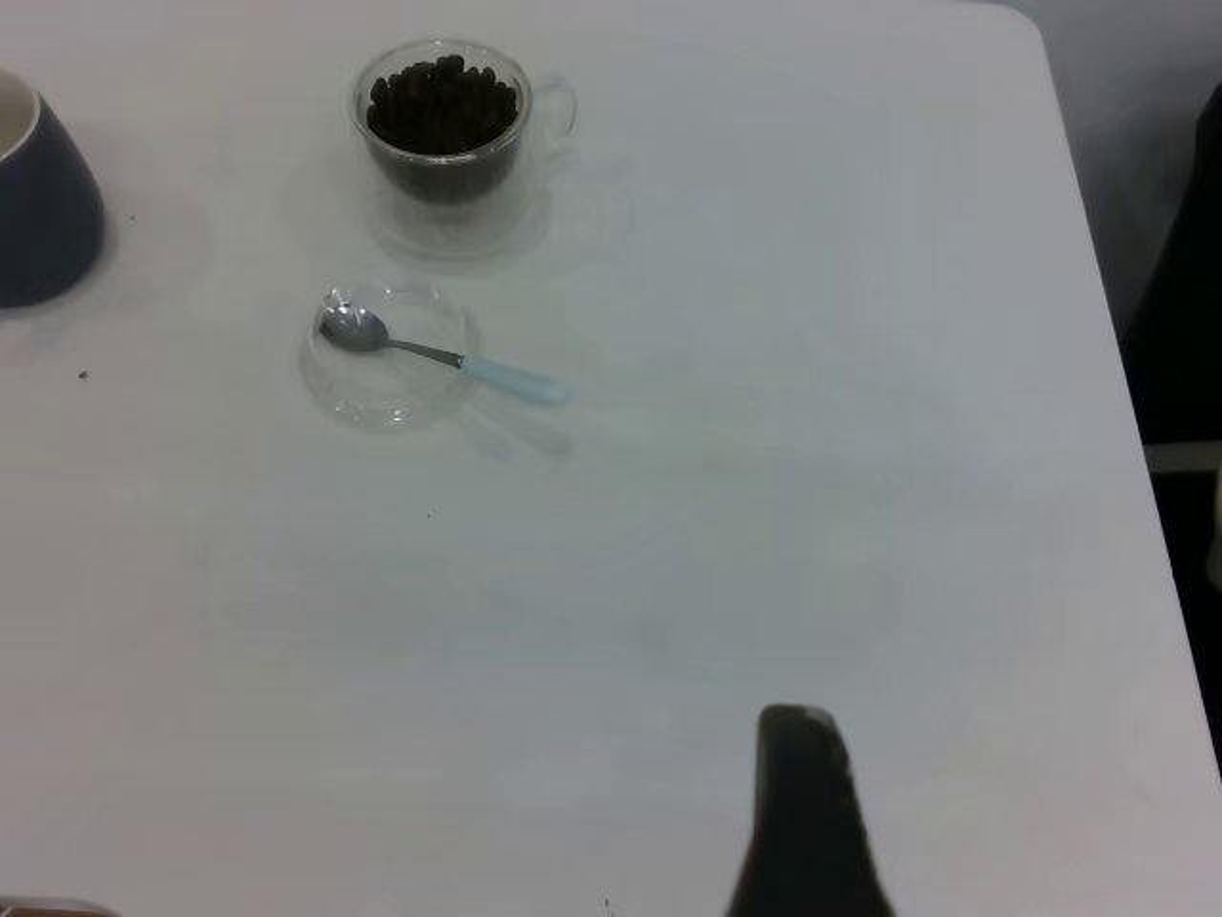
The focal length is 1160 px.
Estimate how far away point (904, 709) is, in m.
0.484
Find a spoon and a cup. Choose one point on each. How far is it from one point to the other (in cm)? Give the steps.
Spoon: at (350, 325), depth ≈ 57.4 cm
Cup: at (48, 190), depth ≈ 53.7 cm
Offset across the image ≈ 14.2 cm
Depth offset = 57.4 - 53.7 = 3.7 cm
Distance = √(offset across the image² + depth offset²) = √(14.2² + 3.7²) = 14.7 cm
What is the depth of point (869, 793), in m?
0.465
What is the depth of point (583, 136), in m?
0.657
